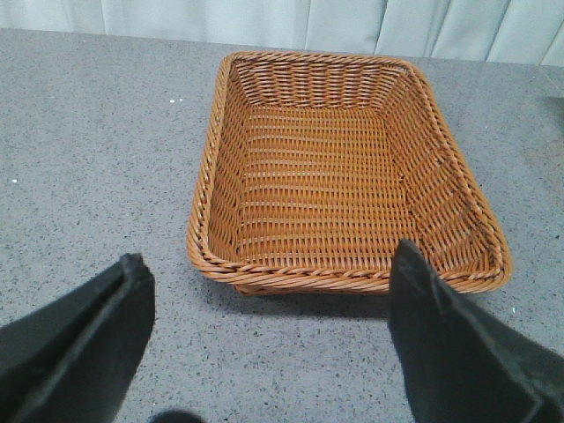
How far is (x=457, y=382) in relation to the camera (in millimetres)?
83

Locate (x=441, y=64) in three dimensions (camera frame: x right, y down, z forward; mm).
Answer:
(254, -203, 696)

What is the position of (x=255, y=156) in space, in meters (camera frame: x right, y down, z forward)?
(-0.030, -0.039, 0.474)

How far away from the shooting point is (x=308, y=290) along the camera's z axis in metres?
0.307

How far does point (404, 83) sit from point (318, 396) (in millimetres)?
374

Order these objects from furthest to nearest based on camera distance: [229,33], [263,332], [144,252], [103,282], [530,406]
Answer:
[229,33], [144,252], [263,332], [103,282], [530,406]

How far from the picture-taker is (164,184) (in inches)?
17.50

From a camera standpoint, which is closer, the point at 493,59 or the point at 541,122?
the point at 541,122

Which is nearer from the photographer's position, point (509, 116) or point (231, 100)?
point (231, 100)

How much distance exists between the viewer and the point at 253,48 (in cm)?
68.8

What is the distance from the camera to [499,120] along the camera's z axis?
1.926 ft

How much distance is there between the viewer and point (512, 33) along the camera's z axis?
2.261 feet

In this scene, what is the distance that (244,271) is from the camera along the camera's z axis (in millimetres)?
292

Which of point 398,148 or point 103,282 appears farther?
point 398,148

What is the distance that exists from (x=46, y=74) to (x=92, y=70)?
0.057 meters

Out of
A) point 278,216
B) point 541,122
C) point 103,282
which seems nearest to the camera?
point 103,282

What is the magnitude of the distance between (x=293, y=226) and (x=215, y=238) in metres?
0.087

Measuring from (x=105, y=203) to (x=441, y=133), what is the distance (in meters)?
0.338

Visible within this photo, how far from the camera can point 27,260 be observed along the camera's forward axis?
1.201 feet

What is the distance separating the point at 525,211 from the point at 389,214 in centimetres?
15.6

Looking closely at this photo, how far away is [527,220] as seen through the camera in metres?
0.446

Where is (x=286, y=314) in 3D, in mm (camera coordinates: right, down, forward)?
(3, 98, 346)

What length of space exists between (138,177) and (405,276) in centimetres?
38.9
